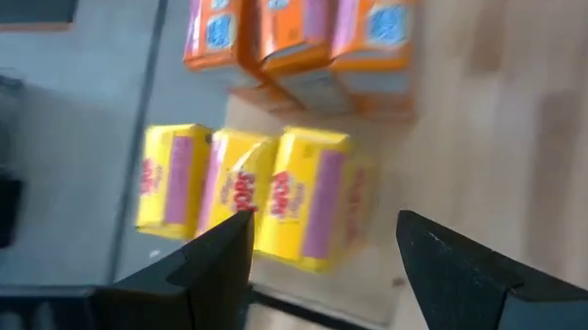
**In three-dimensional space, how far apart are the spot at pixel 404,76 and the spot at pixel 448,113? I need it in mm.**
251mm

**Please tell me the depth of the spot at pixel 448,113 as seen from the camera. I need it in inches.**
15.1in

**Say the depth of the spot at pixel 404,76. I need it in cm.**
17.1cm

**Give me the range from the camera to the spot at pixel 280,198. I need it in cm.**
16.0cm

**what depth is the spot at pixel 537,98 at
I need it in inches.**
13.7in

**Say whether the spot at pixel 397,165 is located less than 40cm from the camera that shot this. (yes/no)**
Yes

